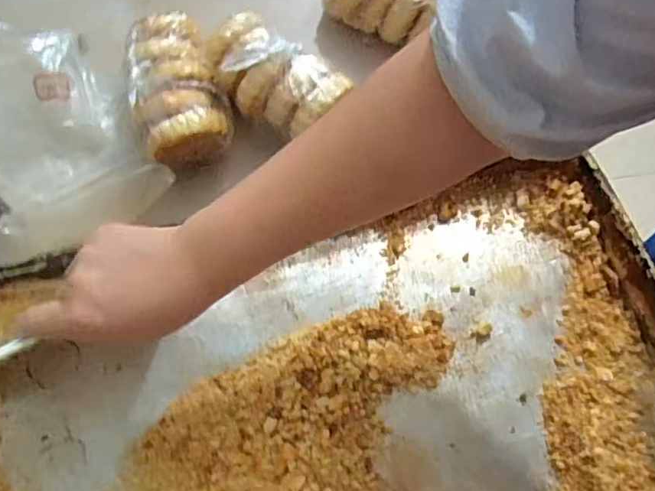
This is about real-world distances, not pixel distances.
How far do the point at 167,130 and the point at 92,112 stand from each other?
0.138 metres

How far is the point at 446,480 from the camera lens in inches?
17.32

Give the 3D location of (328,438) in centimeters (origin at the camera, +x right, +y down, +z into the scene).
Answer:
(0.1, 14.9, 42.7)

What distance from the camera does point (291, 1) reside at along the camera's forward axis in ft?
2.138

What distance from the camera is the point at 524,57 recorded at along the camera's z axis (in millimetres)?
273

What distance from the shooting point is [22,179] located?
55.2 cm

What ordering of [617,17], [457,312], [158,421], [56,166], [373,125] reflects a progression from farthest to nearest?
1. [56,166]
2. [457,312]
3. [158,421]
4. [373,125]
5. [617,17]

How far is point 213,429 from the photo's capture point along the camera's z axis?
0.449 metres

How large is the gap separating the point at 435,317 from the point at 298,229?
0.624ft

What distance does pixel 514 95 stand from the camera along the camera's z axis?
28.6 centimetres

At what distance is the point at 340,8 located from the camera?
596mm

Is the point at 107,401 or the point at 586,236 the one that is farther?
the point at 586,236

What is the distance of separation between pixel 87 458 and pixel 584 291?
447 mm

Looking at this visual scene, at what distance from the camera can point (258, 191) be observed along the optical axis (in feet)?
1.142

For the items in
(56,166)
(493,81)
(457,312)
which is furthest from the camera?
(56,166)

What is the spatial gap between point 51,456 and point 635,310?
20.08 inches

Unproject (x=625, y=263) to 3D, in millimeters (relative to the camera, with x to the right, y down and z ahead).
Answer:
(262, 16, 495)

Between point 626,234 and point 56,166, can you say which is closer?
point 626,234

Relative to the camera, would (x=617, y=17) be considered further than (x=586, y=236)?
No

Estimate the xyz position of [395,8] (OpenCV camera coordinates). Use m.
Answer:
(0.067, -0.236, 0.559)

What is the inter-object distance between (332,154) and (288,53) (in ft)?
0.704

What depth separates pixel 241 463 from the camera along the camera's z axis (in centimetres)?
43.5

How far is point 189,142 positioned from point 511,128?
303 mm
